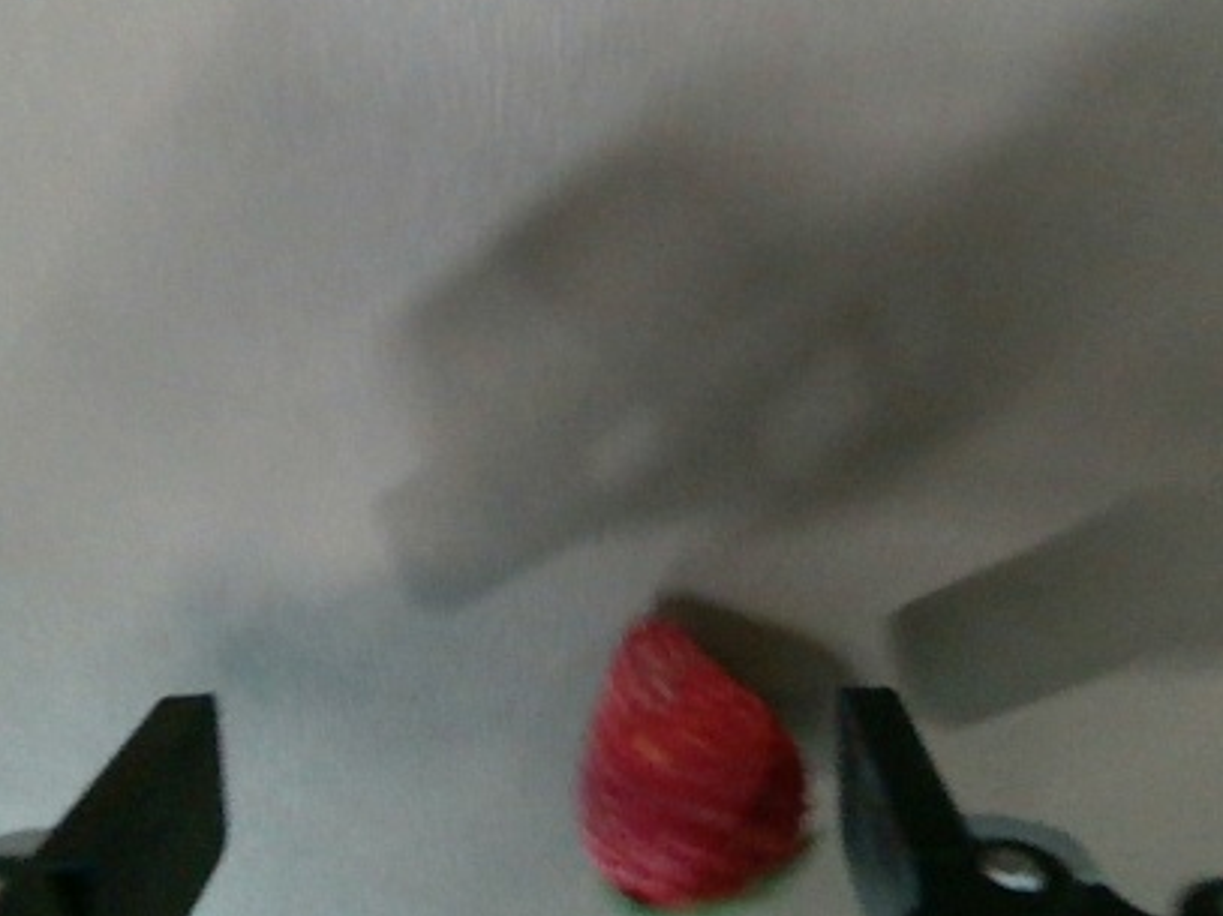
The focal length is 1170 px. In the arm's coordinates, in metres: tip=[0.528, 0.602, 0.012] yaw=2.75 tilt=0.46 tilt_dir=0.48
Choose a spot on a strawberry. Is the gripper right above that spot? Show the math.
Strawberry: pixel (695, 767)
Spot straight below the gripper: (572, 634)
Gap right in the picture ≈ 0.025 m
Gap up in the picture ≈ 0.005 m, ignoring height (the point only appears below the landing spot because of the viewpoint)
Picture right, in the arm's axes = (cos(yaw), sin(yaw)) = (cos(2.75), sin(2.75)) = (-0.924, 0.382)
Picture up, in the arm's axes = (-sin(yaw), cos(yaw)) = (-0.382, -0.924)
Move = gap right * picture right + gap up * picture up = 0.025 * (-0.924, 0.382) + 0.005 * (-0.382, -0.924) = (-0.025, 0.005) m
Goal = tip + move = (0.528, 0.602) + (-0.025, 0.005) = (0.503, 0.607) m
Distance to move = sqrt((-0.025)^2 + 0.005^2) = 0.025 m
Lined up (within 0.02 m)? 0.025 >= 0.02, so no
